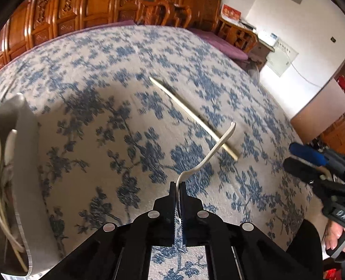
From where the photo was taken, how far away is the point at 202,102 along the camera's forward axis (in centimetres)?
23.6

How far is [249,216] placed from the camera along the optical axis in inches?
5.76

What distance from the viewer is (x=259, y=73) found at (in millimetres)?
1395

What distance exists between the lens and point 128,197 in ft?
0.429

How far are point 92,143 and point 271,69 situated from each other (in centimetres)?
188.8

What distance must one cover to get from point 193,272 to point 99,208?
0.117 meters

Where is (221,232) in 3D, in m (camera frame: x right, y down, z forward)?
(0.024, 0.046, 0.058)

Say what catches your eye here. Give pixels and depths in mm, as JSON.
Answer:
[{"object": "floral cloth", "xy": [108, 113], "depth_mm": 179}, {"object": "thin cream utensil", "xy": [215, 148], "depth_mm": 180}]

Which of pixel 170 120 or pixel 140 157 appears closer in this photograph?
pixel 140 157

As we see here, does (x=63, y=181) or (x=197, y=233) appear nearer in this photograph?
(x=197, y=233)

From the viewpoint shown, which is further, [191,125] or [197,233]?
[191,125]

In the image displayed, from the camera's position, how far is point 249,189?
6.59 inches

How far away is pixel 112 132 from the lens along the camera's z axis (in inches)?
6.52

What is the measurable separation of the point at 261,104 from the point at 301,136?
1483mm

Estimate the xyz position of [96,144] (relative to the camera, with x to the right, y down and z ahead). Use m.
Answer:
(-0.089, 0.004, 0.152)

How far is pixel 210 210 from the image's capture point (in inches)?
5.57

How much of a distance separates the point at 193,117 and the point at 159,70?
0.131m

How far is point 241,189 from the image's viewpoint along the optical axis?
16.5 cm
